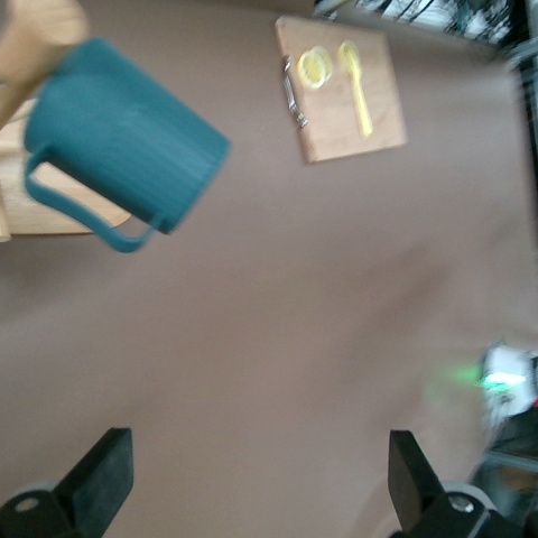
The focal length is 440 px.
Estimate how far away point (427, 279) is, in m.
1.04
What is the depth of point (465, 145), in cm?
125.2
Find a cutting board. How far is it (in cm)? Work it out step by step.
Position in the image: (330, 135)
Edge pixels: (329, 23), (357, 154)
Span in the image = √((357 − 329)² + (154 − 23)²) = 134 px
Real span ≈ 24.2 cm
Distance from the camera = focal length × real span ÷ span in the image = 440 × 24.2 ÷ 134 = 79.5 cm
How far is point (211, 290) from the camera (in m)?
0.60
